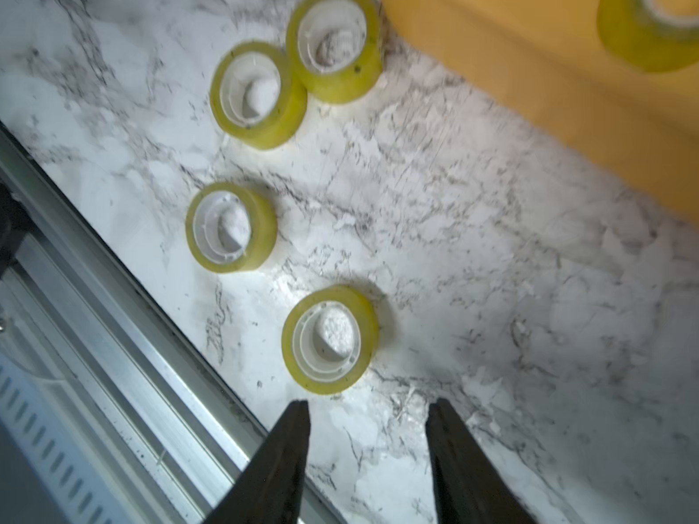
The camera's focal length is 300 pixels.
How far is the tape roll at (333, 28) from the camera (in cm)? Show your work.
True span ≈ 4.9 cm
Edge pixels: (286, 48), (380, 48)
Span in pixels = 380 - 286 = 94 px
Distance from the camera = focal length * true span / span in pixels = 300 * 4.9 / 94 = 15.6 cm
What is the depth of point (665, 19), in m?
0.113
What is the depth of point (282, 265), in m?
0.168
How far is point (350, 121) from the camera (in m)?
0.162
